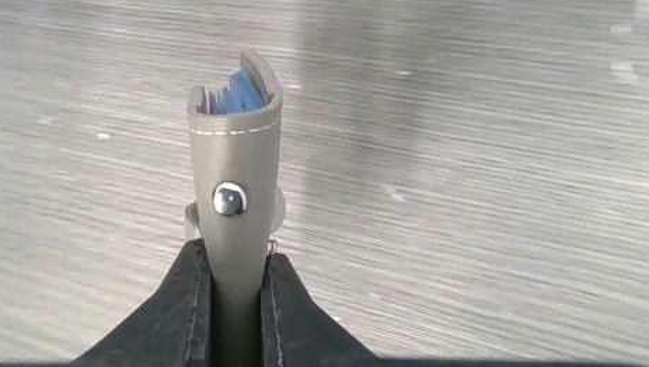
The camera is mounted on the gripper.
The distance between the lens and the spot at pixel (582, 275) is 25cm.
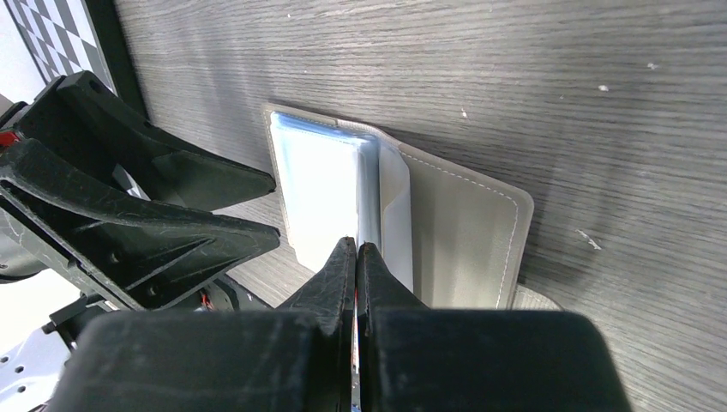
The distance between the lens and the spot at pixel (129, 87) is 33cm.
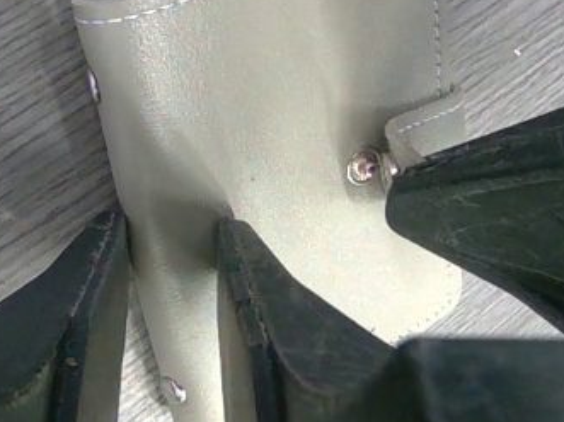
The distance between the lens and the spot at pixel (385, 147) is 16cm.
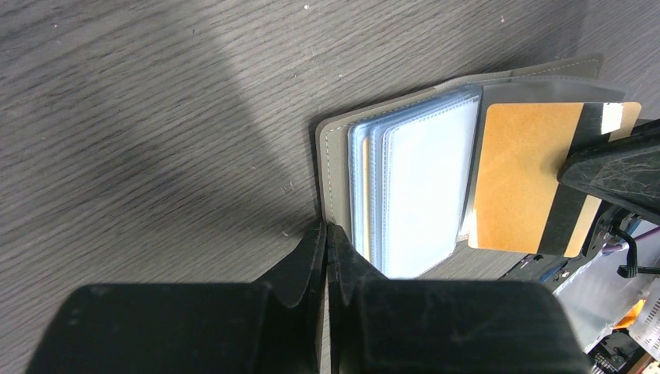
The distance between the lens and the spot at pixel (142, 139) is 10cm.
